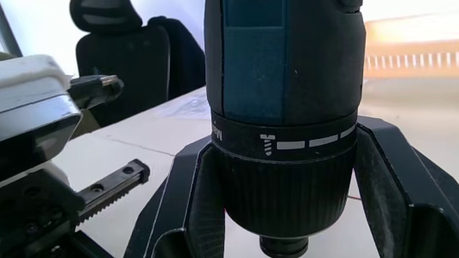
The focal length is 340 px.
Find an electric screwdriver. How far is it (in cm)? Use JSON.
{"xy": [286, 33], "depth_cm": 6.7}
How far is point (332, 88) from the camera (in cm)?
7.2
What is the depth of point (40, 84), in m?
0.096
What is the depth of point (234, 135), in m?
0.077
